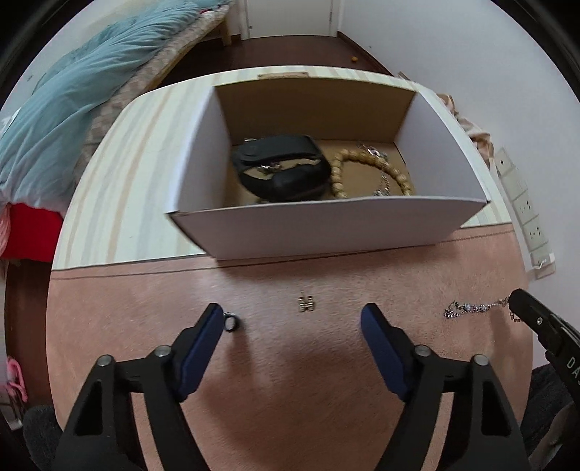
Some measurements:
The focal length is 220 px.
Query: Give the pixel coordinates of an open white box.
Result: 326,225
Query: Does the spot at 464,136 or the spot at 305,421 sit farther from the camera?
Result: The spot at 464,136.
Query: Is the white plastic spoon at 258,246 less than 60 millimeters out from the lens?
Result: I don't see a white plastic spoon.
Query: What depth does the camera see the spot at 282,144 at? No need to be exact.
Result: 126 millimeters.
